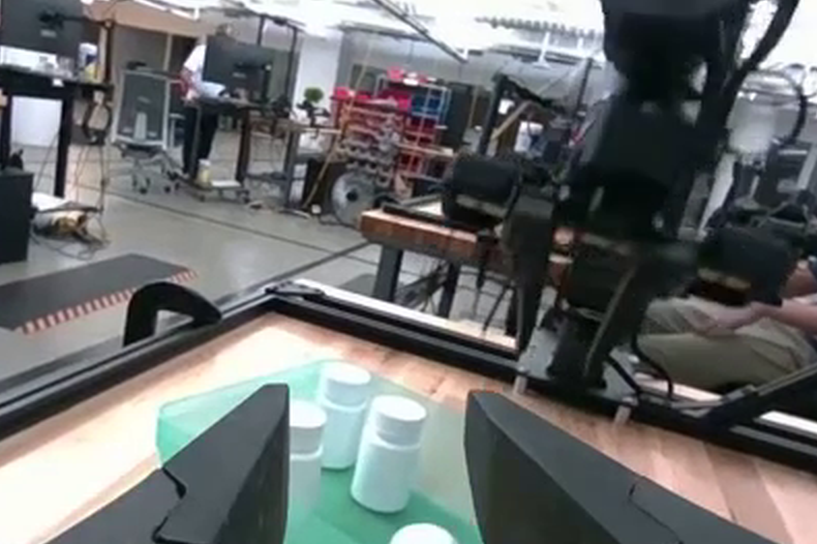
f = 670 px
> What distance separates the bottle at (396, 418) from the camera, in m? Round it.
0.45 m
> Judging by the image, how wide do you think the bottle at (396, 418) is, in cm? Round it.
4 cm
